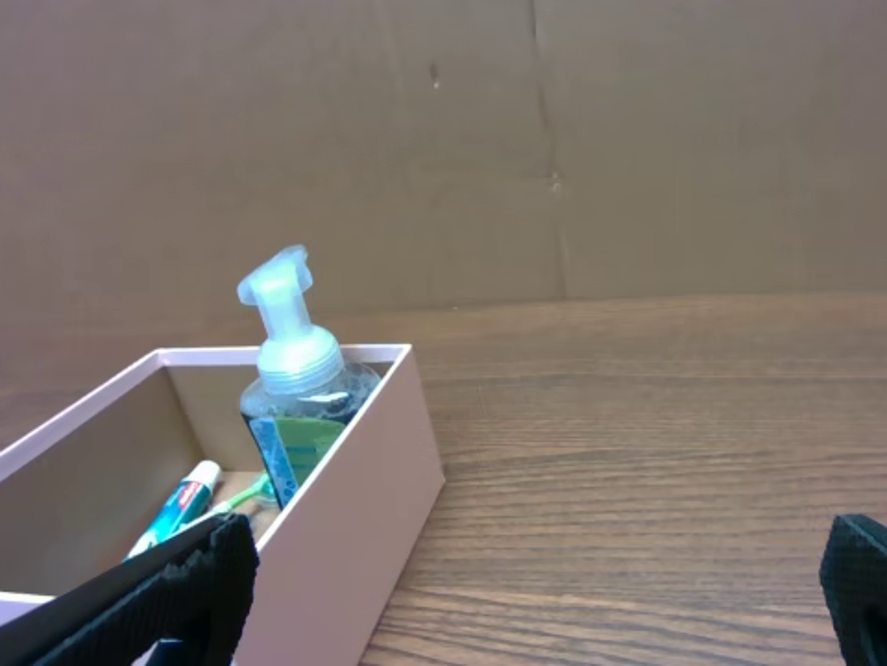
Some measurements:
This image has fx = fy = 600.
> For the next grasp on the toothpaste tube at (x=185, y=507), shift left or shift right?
Left
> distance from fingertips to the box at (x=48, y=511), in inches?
14.2 inches
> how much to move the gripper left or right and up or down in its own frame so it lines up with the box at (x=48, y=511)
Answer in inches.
10.5 inches left; 6.2 inches down
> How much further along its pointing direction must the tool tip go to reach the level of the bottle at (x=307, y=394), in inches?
7.8 inches
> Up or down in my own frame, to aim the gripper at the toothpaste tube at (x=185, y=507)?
Down
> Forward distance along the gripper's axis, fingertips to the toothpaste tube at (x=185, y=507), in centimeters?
22.4 centimeters
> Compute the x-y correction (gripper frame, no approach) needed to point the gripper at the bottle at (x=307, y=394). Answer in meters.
0.118 meters left; 0.089 meters down
